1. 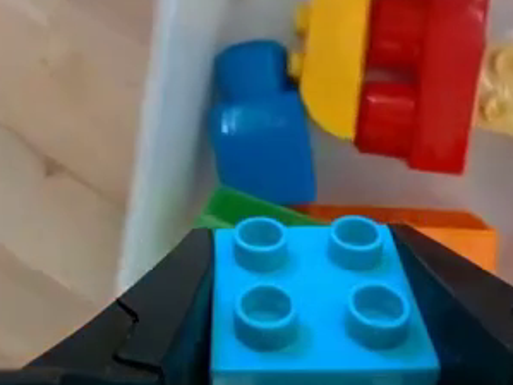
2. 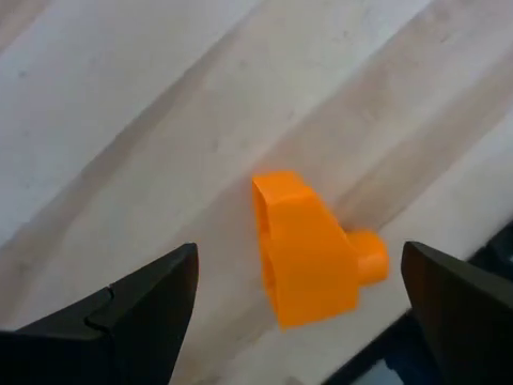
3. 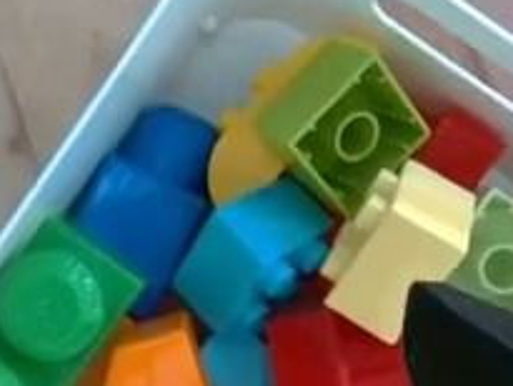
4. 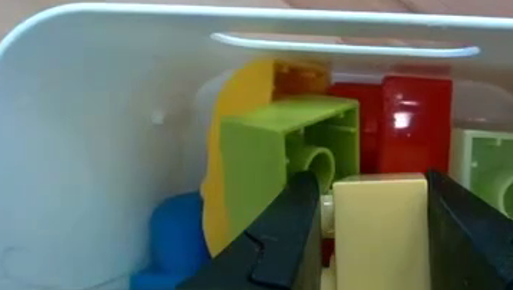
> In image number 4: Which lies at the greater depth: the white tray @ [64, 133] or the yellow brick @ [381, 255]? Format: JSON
{"value": "white tray"}
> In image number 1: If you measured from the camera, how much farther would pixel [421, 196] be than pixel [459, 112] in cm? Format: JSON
{"value_cm": 4.1}
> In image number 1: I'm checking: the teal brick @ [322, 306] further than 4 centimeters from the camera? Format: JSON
{"value": true}
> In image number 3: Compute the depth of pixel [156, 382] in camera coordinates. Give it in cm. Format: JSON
{"value_cm": 20.1}
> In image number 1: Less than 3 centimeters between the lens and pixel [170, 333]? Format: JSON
{"value": false}
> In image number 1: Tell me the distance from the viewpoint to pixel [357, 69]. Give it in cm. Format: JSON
{"value_cm": 18.4}
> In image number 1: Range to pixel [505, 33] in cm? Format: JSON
{"value_cm": 21.1}
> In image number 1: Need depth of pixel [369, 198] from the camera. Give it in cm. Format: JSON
{"value_cm": 22.5}
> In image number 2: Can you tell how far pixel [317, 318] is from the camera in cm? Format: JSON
{"value_cm": 15.2}
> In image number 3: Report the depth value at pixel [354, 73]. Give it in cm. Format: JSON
{"value_cm": 20.7}
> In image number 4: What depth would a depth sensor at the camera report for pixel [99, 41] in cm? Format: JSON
{"value_cm": 10.8}
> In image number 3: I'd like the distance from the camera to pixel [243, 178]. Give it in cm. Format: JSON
{"value_cm": 22.7}
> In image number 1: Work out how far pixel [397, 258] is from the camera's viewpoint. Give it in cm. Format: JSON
{"value_cm": 9.4}
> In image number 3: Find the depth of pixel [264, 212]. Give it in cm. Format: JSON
{"value_cm": 21.7}
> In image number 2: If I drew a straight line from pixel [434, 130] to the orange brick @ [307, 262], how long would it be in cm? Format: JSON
{"value_cm": 9.4}
